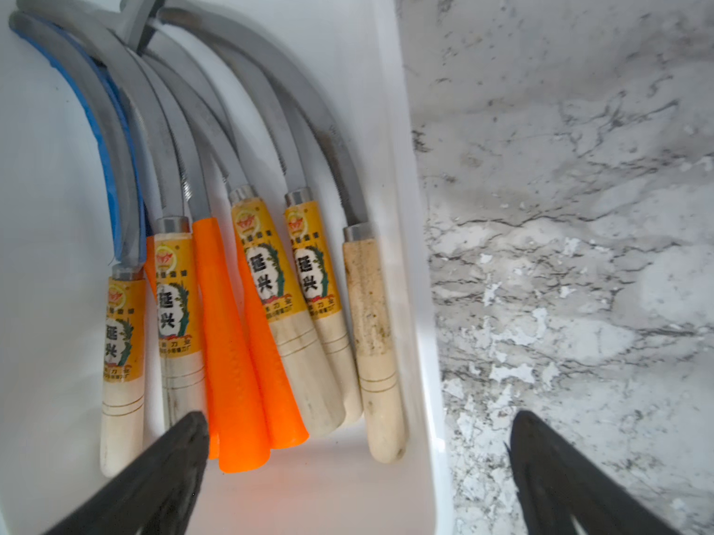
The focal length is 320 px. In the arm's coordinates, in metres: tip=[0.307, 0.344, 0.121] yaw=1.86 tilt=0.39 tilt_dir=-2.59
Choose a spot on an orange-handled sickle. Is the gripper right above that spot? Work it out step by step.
Orange-handled sickle: pixel (237, 411)
Where the gripper would land: (368, 332)
Error right in the picture ≈ -0.078 m
Error up in the picture ≈ -0.048 m
Picture right, in the arm's axes = (cos(yaw), sin(yaw)) = (cos(1.86), sin(1.86)) = (-0.285, 0.958)
Picture up, in the arm's axes = (-sin(yaw), cos(yaw)) = (-0.958, -0.285)
Move = error right · picture right + error up · picture up = -0.078 · (-0.285, 0.958) + (-0.048) · (-0.958, -0.285) = (0.068, -0.061) m
New position = tip + move = (0.307, 0.344) + (0.068, -0.061) = (0.375, 0.283) m
Distance to move = √(0.068² + (-0.061)²) = 0.091 m
Lined up (within 0.02 m)? 0.091 ≥ 0.02, so no
